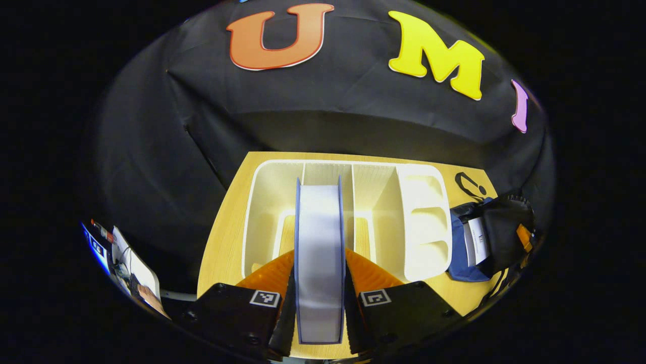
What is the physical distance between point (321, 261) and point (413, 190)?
0.758 ft

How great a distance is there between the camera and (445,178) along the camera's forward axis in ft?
1.618

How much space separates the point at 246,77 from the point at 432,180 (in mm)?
536

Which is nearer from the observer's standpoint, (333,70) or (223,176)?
(333,70)

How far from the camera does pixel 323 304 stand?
0.078m

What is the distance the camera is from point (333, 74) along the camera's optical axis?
0.321 meters

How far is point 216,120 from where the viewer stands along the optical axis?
0.444m

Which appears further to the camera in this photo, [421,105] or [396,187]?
[421,105]

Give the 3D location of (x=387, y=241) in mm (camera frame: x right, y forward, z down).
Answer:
(133, 293, 130)

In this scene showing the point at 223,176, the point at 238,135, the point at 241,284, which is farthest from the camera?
the point at 223,176

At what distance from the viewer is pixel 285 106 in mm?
399

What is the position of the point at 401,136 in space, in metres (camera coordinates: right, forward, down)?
(0.256, 0.453, -0.178)

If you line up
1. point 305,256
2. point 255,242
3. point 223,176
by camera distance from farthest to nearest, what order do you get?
point 223,176 → point 255,242 → point 305,256

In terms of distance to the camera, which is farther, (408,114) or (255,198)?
(408,114)

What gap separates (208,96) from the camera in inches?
13.41

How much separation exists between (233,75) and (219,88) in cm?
6.9

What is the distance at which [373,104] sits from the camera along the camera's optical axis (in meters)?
0.379

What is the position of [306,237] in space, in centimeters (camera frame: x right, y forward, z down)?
(-1.1, 10.8, 4.2)

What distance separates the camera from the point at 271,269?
9.6 cm

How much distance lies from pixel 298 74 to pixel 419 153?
496 mm

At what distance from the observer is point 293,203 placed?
14.31 inches

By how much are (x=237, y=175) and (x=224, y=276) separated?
35.2cm

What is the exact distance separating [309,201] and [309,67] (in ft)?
1.305
